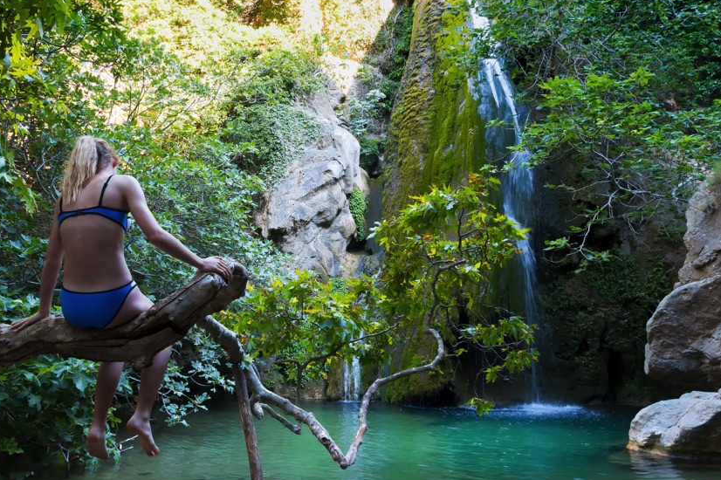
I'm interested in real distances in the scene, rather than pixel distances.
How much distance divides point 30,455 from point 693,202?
949cm

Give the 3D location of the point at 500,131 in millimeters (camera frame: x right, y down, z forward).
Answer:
(3265, -2540, 15179)

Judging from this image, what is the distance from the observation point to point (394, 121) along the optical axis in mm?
16917

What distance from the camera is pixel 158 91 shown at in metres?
10.5

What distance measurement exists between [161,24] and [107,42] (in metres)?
10.8

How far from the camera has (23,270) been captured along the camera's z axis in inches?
270

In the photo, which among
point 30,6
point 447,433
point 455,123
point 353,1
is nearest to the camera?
point 30,6

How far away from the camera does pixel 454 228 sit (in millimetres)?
5728

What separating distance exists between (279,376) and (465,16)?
31.9 ft

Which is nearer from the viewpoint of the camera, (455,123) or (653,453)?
(653,453)

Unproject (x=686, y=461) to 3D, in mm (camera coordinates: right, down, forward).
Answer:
(3813, 2588, 7788)

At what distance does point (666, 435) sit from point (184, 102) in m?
9.06

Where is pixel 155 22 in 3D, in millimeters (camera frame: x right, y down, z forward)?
(-5212, -5544, 16201)

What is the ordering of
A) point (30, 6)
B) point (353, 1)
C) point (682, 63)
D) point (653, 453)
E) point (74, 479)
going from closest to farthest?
1. point (30, 6)
2. point (74, 479)
3. point (653, 453)
4. point (682, 63)
5. point (353, 1)

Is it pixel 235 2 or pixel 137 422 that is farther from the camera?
pixel 235 2

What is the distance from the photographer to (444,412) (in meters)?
12.5

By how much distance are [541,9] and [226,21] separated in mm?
8782

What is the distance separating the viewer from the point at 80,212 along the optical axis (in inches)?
127

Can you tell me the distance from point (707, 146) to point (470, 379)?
20.3 feet

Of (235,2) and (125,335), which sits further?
(235,2)

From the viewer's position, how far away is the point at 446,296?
6.02 metres

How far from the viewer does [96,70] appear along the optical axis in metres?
10.5

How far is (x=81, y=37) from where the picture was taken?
7.04 m
